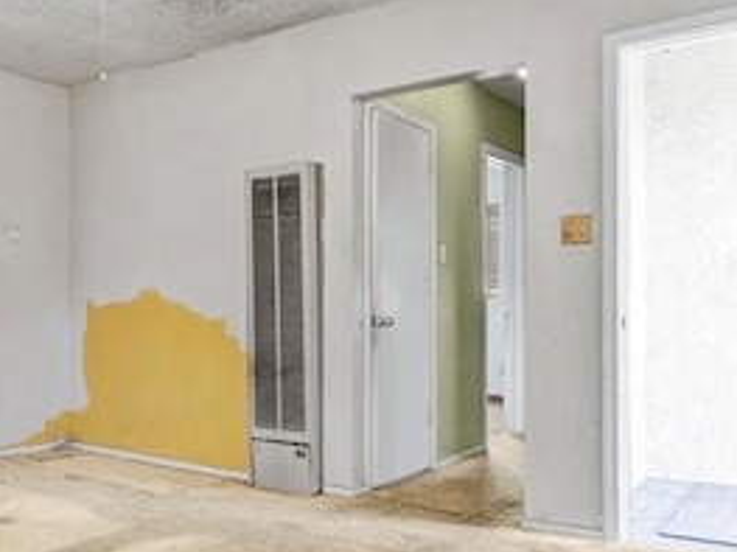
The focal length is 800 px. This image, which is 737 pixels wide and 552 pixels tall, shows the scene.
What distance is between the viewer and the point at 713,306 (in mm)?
5307

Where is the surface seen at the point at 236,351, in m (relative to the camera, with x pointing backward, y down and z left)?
(-4.85, 0.47, 0.83)

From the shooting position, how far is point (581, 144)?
3.84 metres

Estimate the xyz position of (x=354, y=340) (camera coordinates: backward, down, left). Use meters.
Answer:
(-4.46, 0.37, 0.10)

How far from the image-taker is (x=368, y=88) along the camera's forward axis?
14.7ft

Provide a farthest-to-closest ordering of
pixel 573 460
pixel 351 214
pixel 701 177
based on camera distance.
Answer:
pixel 701 177, pixel 351 214, pixel 573 460

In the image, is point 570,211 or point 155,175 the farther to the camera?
point 155,175

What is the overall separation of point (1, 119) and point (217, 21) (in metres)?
1.81

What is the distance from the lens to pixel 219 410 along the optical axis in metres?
4.86

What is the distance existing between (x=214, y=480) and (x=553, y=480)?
6.43ft

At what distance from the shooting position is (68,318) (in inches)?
221

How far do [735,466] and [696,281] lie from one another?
1130mm

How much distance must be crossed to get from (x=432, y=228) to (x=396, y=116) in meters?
0.80

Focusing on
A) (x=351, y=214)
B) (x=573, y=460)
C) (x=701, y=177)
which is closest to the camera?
(x=573, y=460)

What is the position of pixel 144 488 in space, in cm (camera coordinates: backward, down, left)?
(-429, 121, 128)

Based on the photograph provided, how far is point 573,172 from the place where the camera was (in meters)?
3.85

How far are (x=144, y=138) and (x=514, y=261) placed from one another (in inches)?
138

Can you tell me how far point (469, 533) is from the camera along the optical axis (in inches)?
144

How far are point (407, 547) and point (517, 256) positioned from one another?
4280 millimetres

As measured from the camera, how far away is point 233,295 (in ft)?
16.0

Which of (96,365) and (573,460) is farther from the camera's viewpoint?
(96,365)

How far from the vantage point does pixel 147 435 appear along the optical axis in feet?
16.9
